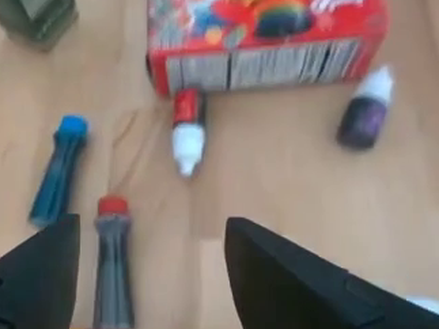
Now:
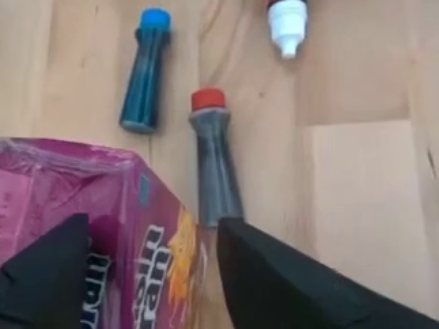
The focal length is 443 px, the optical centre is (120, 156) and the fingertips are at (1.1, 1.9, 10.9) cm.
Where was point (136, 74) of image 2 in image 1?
[50, 174]
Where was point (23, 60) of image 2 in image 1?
out of view
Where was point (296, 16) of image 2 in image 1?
[195, 140]
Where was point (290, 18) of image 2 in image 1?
[189, 141]
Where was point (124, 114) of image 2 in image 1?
[34, 211]
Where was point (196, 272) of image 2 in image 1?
out of view
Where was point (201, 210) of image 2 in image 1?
[96, 312]
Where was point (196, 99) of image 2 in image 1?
[102, 205]
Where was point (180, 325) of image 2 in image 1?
out of view
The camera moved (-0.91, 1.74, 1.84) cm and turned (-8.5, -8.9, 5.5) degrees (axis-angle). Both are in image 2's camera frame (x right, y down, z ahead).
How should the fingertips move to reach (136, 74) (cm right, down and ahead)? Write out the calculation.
In image 1: (50, 174)
Lens distortion: small
Corrected for the turn = (50, 174) rotated by (8.5, 8.9, -5.5) degrees = (118, 112)
Parallax in y = 112 - 74 = 38 px
Pixels from centre = 112 - 156 = -44 px
Depth = (focal length * move down - pixels from centre * move ahead) / parallax = (443 * 1.74 - (-44) * 1.84) / 38 = (770.82 - (-80.96)) / 38 = 851.78 / 38 = 22.4 cm
Right of the camera = (x - centre x) * depth / focal length = (136 - 120) * 22.4 / 443 = 0.8 cm
Down from the camera = (y - centre y) * depth / focal length = (74 - 156) * 22.4 / 443 = -4.1 cm
Offset = (right, down, depth) - fingertips = (0.8, -4.1, 22.4) - (1.1, 1.9, 10.9) = (-0.3, -6.0, 11.5) cm
Between the fingers? no
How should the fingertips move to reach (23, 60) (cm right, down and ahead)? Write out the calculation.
In image 1: out of view, so can't triangulate
Depth ≈ 27.5 cm
Right of the camera = (x - centre x) * depth / focal length = (23 - 120) * 27.5 / 443 = -6.0 cm
Down from the camera = (y - centre y) * depth / focal length = (60 - 156) * 27.5 / 443 = -6.0 cm
Offset = (right, down, depth) - fingertips = (-6.0, -6.0, 27.5) - (1.1, 1.9, 10.9) = (-7.1, -7.9, 16.6) cm
Between the fingers? no
